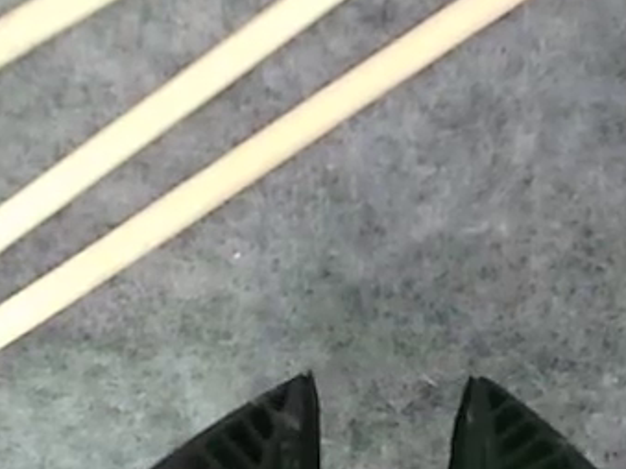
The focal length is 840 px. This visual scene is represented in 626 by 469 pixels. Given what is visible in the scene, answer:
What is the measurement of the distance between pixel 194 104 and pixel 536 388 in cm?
7.2

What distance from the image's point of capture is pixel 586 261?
0.13 metres

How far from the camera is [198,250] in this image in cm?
13.4

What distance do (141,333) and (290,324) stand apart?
0.94 inches

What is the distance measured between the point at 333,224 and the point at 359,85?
2.2 cm

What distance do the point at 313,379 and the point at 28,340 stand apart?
0.149ft

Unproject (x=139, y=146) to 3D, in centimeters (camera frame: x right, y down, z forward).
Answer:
(-2.7, -1.3, 13.1)

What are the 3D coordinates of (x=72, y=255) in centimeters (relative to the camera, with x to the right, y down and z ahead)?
(-3.8, 0.3, 13.4)

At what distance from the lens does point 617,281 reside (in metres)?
0.14

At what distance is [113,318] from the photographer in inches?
5.32

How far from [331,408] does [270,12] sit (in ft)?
0.21

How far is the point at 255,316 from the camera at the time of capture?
0.14 meters

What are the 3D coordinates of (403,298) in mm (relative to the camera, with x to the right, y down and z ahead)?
(15, 10, 135)

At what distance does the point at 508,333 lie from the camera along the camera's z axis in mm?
136

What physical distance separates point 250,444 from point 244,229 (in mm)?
37

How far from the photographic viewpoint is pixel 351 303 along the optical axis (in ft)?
0.44

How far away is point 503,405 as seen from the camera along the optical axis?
11.9cm

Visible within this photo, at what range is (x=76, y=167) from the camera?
0.429ft
